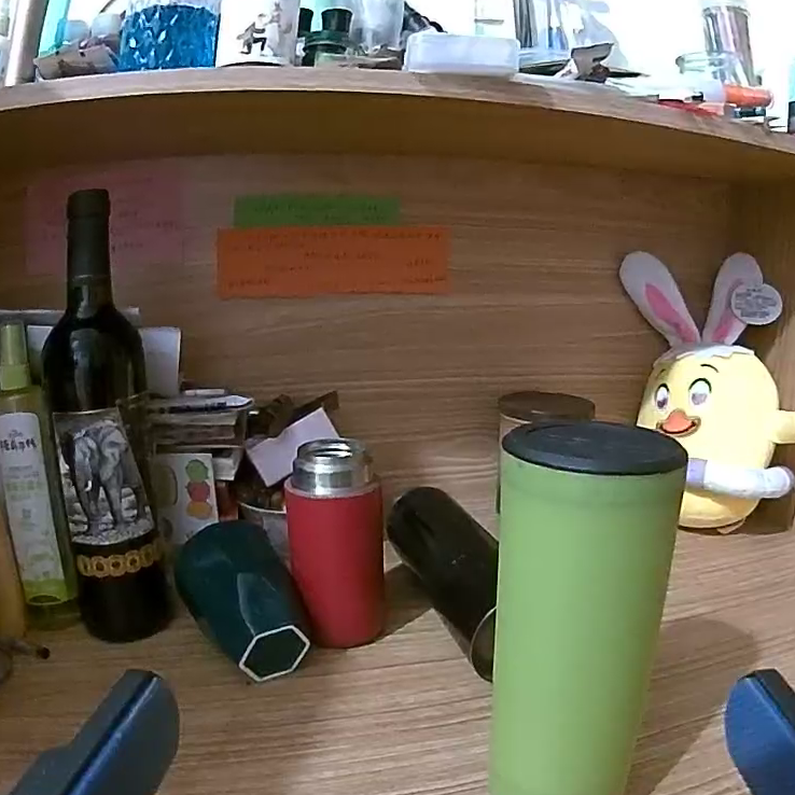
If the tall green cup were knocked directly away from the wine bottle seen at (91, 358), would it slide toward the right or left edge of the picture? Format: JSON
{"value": "right"}
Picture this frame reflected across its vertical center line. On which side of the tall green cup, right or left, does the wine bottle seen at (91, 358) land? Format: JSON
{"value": "right"}
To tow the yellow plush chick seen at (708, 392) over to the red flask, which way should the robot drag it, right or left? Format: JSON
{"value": "left"}
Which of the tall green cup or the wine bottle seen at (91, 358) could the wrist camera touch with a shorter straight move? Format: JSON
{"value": "the tall green cup"}
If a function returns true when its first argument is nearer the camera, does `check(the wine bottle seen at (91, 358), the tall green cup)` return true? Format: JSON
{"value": "no"}
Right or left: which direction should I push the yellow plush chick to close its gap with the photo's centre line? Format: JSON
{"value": "left"}
